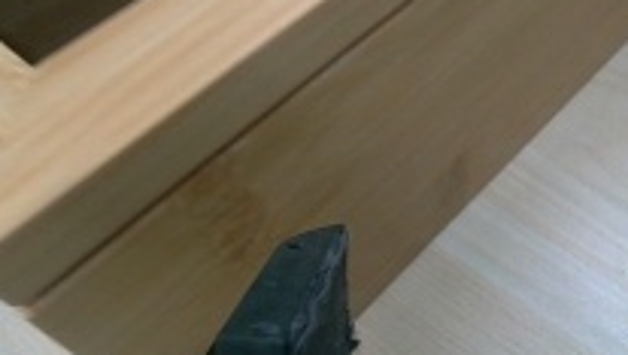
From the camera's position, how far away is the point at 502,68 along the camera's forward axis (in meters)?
0.154

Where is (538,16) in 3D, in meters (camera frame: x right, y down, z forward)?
(0.054, -0.039, 0.154)

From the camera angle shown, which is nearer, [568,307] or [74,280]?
[74,280]

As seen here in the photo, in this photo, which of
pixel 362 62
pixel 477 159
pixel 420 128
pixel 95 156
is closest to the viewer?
pixel 95 156

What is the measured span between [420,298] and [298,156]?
0.212 feet

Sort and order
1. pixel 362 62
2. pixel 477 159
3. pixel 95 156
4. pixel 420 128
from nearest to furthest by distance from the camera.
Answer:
pixel 95 156
pixel 362 62
pixel 420 128
pixel 477 159

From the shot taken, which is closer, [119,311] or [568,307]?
[119,311]

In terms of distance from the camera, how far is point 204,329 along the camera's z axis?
0.115 m

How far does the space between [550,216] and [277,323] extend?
0.119 m

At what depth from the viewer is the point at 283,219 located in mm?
123

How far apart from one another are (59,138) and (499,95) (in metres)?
0.103

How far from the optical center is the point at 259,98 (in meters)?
0.104

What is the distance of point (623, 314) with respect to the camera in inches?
5.85

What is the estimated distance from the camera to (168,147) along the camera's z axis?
9.7cm

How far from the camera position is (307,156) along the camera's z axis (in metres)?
0.120

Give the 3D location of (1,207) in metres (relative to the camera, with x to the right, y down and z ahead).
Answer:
(-0.038, 0.004, 0.089)

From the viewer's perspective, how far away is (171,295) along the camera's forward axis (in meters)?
0.113

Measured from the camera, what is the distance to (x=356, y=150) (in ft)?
0.423

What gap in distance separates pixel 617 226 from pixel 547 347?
40 millimetres

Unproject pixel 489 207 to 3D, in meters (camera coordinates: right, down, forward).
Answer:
(0.048, 0.008, 0.176)

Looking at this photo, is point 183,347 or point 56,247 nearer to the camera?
point 56,247

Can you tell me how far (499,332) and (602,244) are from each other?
3.7 cm
